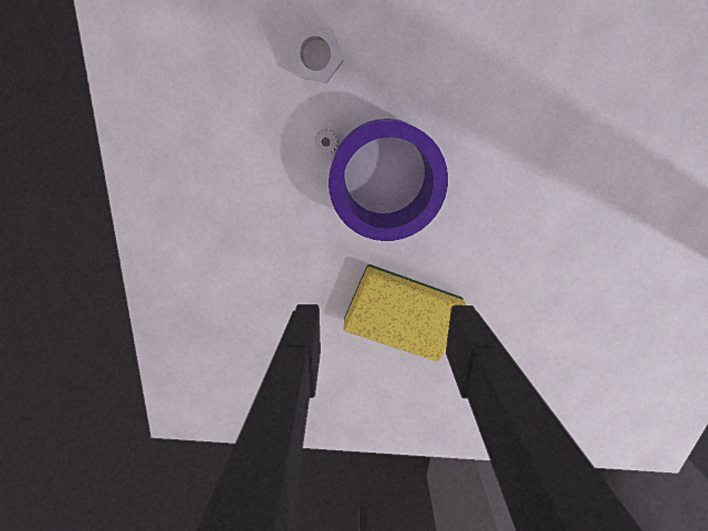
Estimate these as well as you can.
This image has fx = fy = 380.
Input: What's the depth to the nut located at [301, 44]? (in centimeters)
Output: 30.4 cm
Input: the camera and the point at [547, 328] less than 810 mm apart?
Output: Yes
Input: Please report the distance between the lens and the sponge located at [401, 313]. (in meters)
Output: 0.395 m
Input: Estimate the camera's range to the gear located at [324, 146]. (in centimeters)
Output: 33.7 cm
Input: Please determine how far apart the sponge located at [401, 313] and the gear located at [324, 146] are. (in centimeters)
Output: 18.1 cm
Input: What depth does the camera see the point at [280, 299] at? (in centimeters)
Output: 41.9 cm
